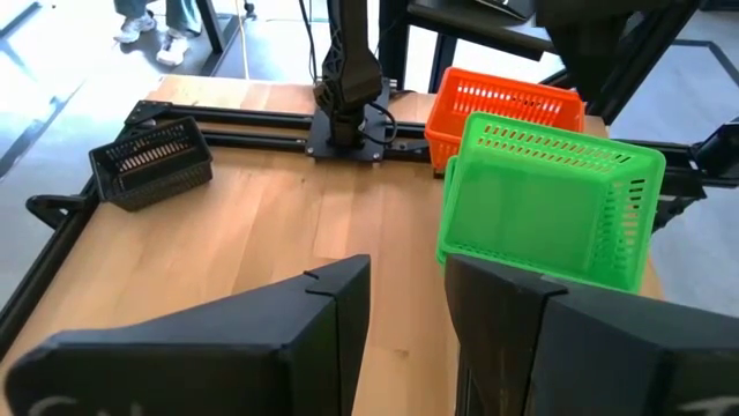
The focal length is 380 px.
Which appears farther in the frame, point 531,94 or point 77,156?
point 77,156

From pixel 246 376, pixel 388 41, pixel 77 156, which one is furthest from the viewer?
pixel 77 156

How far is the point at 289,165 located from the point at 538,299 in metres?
0.607

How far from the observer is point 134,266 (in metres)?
0.519

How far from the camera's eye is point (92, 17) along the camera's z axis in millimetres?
2497

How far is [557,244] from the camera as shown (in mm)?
352

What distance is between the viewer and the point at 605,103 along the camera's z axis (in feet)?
1.575

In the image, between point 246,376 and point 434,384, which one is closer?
point 246,376

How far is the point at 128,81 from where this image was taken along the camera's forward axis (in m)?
2.196

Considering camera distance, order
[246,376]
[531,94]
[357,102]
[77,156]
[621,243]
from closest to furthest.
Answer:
[246,376] < [621,243] < [531,94] < [357,102] < [77,156]

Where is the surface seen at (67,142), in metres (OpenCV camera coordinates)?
(-1.575, -0.359, 1.909)

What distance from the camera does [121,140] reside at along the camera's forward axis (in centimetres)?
59.2

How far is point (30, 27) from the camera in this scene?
2.483 metres

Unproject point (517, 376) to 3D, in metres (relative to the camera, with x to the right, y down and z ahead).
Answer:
(0.027, 0.031, 0.070)

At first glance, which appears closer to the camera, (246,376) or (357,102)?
(246,376)

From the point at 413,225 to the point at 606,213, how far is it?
0.920ft

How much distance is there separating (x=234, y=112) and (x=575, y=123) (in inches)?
21.95

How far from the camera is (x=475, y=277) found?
0.290ft

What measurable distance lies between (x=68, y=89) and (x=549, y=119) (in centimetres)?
267.1

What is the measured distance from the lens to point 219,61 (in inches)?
78.91

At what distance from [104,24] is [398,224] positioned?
290.7cm

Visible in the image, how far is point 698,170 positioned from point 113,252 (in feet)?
2.982

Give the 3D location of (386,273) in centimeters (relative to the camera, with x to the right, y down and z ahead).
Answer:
(2.0, 8.6, 52.7)
